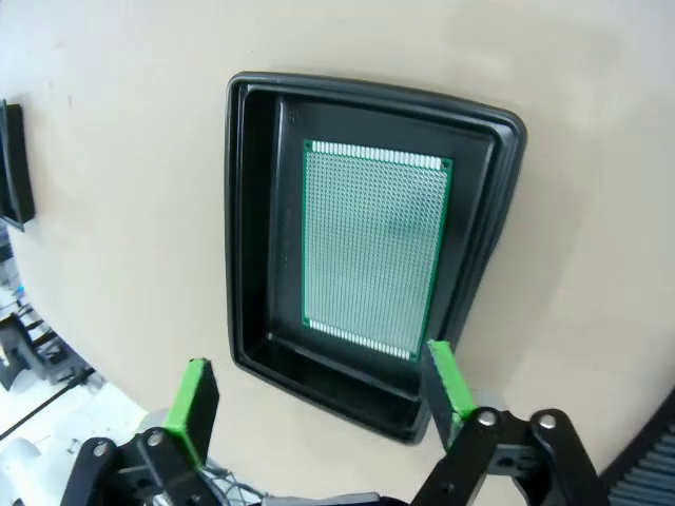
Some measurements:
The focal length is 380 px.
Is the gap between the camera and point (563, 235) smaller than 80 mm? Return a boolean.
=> false
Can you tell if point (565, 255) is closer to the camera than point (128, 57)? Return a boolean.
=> true
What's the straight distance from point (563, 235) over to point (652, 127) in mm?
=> 68 mm
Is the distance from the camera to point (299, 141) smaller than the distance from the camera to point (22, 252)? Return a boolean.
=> true
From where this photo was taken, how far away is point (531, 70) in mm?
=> 134 mm
